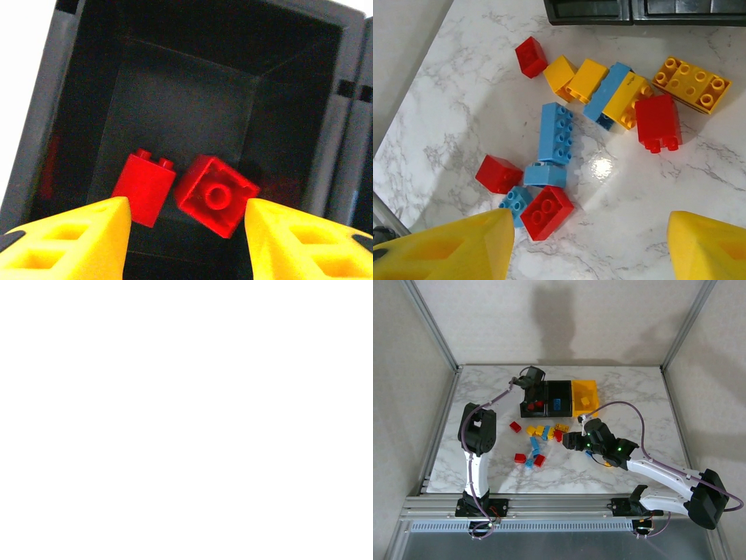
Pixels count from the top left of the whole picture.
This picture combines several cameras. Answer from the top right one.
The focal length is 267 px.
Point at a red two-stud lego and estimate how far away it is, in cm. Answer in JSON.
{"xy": [658, 122], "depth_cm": 22.5}
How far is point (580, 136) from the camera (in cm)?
29.8
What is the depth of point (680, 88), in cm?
23.8
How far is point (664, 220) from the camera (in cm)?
22.7
